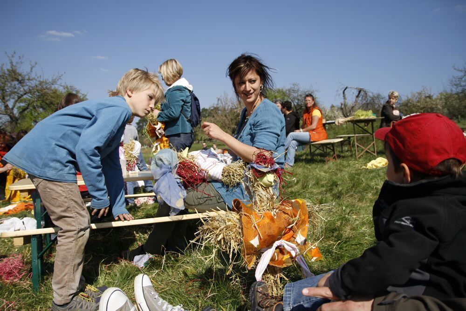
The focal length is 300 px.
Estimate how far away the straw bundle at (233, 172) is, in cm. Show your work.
Endpoints: (233, 161), (233, 186)
Physical size ≈ 22.0 cm
Apparent size = 186 - 161 = 25 px
Distance from the camera = focal length × physical size / apparent size = 300 × 22.0 / 25 = 264.0 cm
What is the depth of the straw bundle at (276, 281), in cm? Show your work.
Endpoints: (266, 267), (282, 293)
Physical size ≈ 22.2 cm
Apparent size = √((282 - 266)² + (293 - 267)²) = 31 px
Distance from the camera = focal length × physical size / apparent size = 300 × 22.2 / 31 = 214.8 cm
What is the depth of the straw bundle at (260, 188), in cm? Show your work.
Endpoints: (263, 173), (263, 211)
Physical size ≈ 30.3 cm
Apparent size = 211 - 173 = 38 px
Distance from the camera = focal length × physical size / apparent size = 300 × 30.3 / 38 = 239.2 cm
